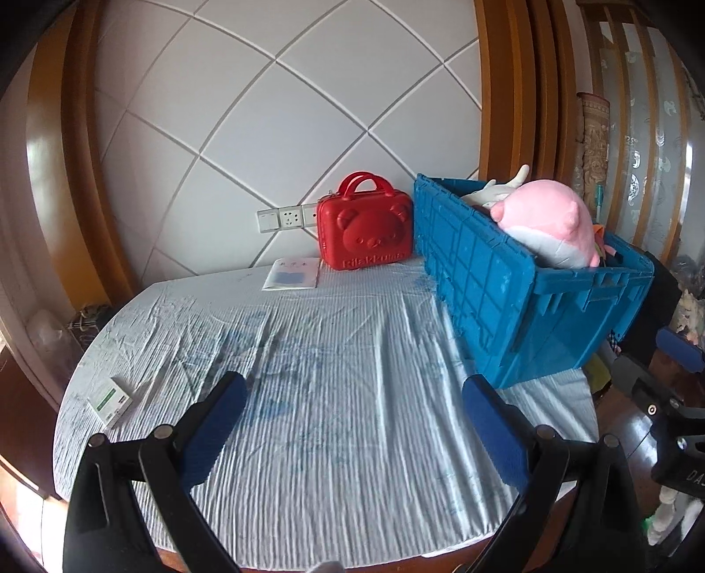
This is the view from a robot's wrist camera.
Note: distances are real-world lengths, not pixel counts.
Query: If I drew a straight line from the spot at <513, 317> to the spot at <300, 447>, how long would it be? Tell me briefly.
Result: Just about 392 millimetres.
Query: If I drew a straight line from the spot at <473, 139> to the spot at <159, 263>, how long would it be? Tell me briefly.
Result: Just about 1384 millimetres.
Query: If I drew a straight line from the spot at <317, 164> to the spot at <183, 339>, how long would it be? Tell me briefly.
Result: Just about 704 millimetres.
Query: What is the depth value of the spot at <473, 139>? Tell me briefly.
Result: Depth: 856 millimetres.
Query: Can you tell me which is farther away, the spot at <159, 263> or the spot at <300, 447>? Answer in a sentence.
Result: The spot at <159, 263> is the more distant one.
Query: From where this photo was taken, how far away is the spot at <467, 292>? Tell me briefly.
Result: 452 millimetres, roughly.
